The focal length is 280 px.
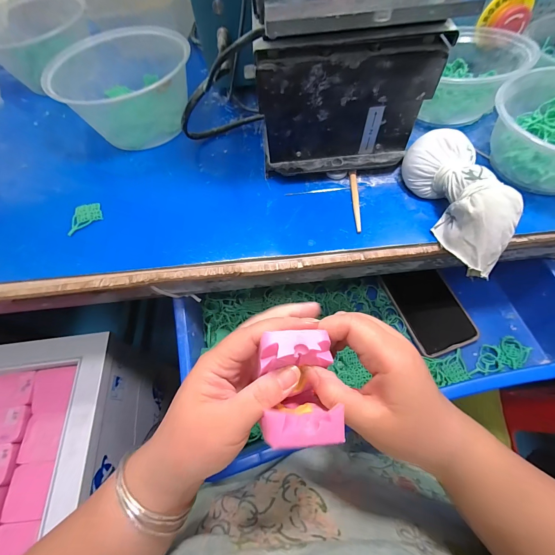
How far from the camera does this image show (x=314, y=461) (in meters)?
0.26

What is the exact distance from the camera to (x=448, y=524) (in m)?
0.24

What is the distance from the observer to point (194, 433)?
0.17m

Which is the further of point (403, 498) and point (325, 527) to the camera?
point (403, 498)

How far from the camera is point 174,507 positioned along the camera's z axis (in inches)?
7.15

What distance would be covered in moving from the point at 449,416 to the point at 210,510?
22.5 cm

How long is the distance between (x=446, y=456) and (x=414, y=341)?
205 millimetres

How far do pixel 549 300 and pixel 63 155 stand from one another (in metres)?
0.62

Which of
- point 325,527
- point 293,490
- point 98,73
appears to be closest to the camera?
point 325,527

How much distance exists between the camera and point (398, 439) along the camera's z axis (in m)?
0.17

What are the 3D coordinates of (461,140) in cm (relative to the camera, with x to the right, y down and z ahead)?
(17.3, -12.8, 26.4)

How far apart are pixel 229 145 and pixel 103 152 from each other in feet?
0.55

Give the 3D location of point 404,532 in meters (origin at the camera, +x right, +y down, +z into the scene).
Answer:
(0.100, 0.202, 0.222)

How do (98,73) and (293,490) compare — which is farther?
(98,73)

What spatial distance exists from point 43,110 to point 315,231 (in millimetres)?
462

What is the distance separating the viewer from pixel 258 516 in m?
0.23

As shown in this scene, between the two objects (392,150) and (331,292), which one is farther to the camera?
(331,292)

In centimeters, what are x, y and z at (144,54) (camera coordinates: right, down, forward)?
(-17.9, -29.8, 37.6)

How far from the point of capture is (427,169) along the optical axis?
27.0 centimetres

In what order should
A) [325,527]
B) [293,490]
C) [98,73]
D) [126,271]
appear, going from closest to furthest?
[325,527], [293,490], [126,271], [98,73]

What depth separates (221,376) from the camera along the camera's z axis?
0.18 m

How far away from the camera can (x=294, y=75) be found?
232 millimetres

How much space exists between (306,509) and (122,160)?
1.392 ft
